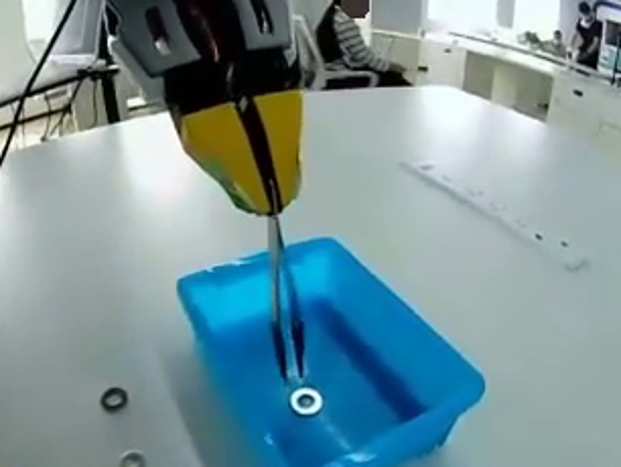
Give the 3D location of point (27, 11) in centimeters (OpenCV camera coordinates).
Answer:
(-268.7, -234.3, 316.7)

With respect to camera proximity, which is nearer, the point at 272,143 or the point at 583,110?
the point at 272,143

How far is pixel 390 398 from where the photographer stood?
0.834 ft

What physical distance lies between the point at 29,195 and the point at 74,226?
0.16m

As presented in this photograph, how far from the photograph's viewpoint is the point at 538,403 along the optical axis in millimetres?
252

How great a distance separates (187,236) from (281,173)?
27.5cm

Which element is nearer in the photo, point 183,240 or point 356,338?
point 356,338

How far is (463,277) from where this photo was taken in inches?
14.83

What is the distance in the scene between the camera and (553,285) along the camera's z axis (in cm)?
37.3

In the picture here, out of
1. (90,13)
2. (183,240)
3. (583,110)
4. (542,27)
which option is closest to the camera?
(183,240)

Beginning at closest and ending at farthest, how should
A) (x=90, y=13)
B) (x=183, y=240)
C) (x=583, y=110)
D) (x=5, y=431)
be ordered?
(x=5, y=431), (x=183, y=240), (x=90, y=13), (x=583, y=110)

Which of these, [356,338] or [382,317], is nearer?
[382,317]

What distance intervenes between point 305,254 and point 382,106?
0.68 m

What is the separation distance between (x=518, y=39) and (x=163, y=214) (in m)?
5.59

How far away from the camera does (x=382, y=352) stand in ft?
0.91

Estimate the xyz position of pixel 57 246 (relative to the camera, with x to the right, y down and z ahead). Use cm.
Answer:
(-26.5, 0.7, 39.9)

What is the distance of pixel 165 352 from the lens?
0.28m

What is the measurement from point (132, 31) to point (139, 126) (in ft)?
2.23

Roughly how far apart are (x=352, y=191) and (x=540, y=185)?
30.9 centimetres

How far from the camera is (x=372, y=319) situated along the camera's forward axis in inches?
11.21

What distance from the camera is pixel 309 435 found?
0.750 ft

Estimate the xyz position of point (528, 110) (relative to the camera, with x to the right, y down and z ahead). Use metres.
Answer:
(1.758, -1.035, 3.064)

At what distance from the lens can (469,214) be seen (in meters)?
0.49
